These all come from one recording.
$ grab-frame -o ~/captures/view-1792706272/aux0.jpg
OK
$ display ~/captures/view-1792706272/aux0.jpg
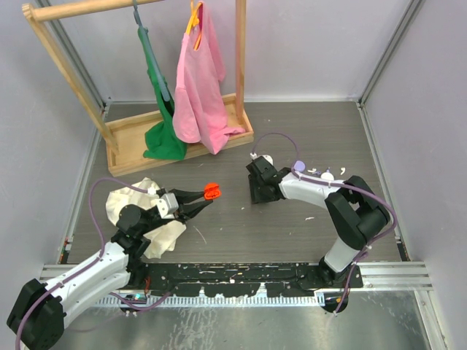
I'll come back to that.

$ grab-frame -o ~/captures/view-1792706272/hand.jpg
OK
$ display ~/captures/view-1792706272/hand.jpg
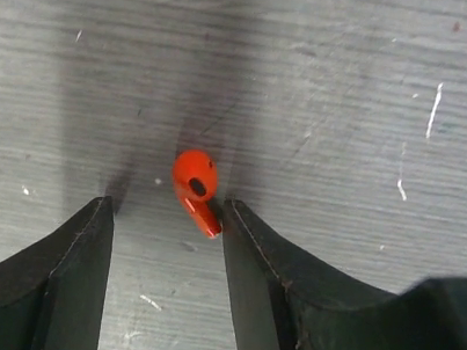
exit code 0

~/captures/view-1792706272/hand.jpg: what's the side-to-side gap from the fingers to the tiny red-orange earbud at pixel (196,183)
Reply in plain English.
For the fingers to line up with the tiny red-orange earbud at pixel (196,183), the hand should shift 0.009 m right.
